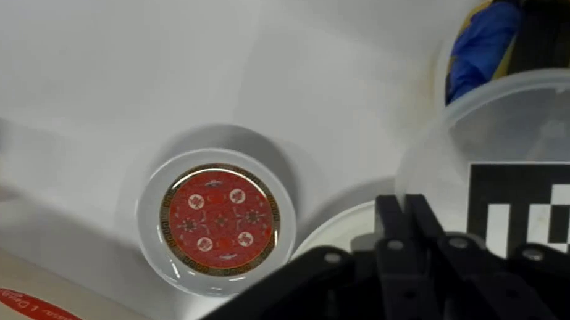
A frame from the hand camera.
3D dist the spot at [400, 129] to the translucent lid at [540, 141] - 8.7 centimeters
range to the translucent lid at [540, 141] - 16.8 centimeters
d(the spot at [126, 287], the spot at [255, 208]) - 9.4 centimeters
